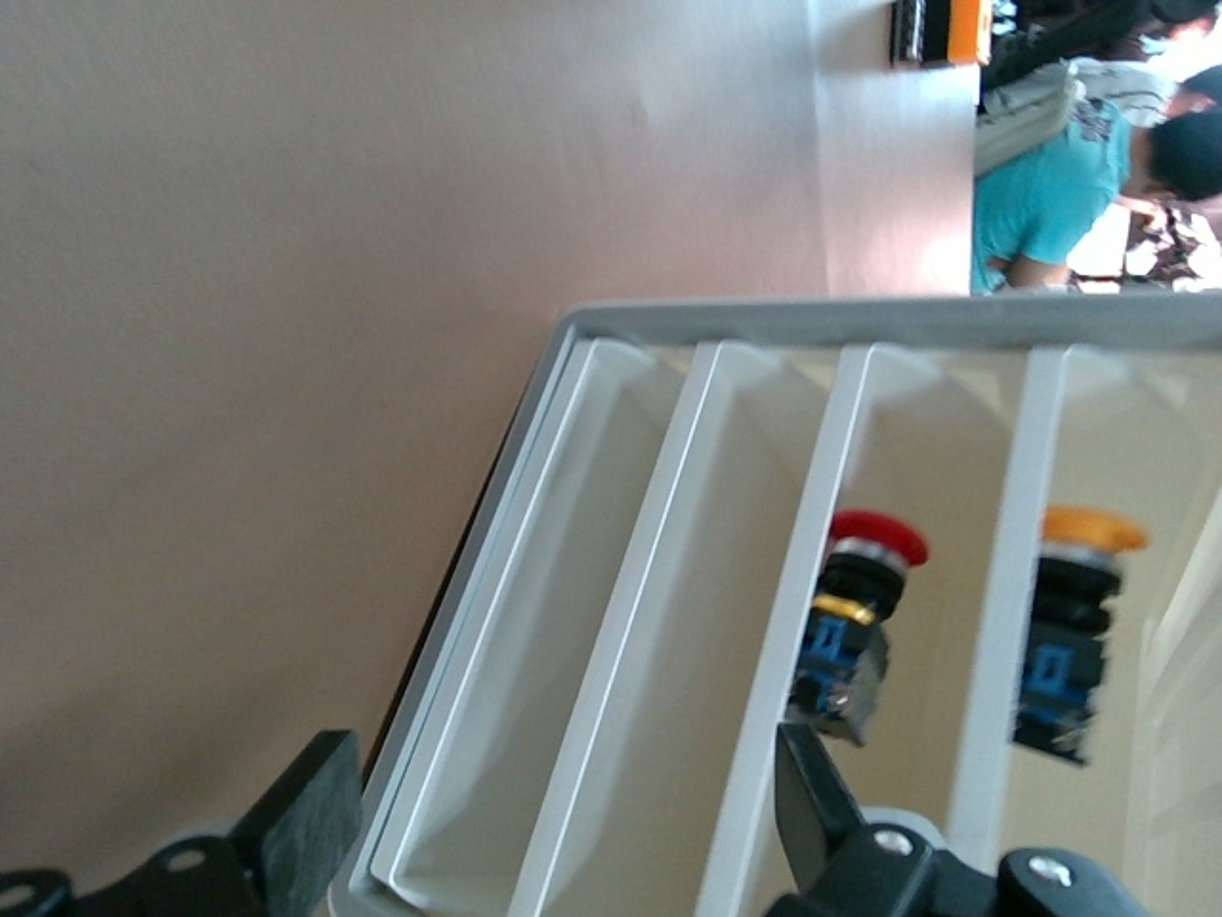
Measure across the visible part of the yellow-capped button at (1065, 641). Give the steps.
Physical size ~ 7.8 cm
Edges: (1036, 749), (1100, 511)
Apparent size = sqrt((1100 - 1036)**2 + (749 - 511)**2) = 246 px
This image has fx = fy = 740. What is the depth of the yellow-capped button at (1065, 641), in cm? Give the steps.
Depth = focal length * physical size / apparent size = 740 * 7.8 / 246 = 23.5 cm
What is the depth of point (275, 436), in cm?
25.3
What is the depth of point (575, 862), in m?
0.27
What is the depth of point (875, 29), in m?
0.73
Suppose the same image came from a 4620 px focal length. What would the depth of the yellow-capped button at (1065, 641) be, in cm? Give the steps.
Depth = focal length * physical size / apparent size = 4620 * 7.8 / 246 = 146.5 cm
